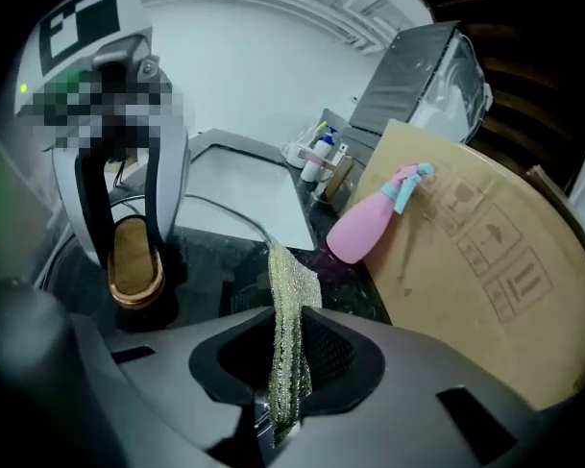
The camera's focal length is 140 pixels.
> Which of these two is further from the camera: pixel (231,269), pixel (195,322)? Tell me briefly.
Farther: pixel (231,269)
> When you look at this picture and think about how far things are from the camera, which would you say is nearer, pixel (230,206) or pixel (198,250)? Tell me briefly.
Pixel (198,250) is the nearer one.
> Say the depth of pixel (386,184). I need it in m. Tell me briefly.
0.207 m from the camera.
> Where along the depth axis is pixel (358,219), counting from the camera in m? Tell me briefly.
Close to 0.238 m.
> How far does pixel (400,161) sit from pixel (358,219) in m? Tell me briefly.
Approximately 0.138 m.
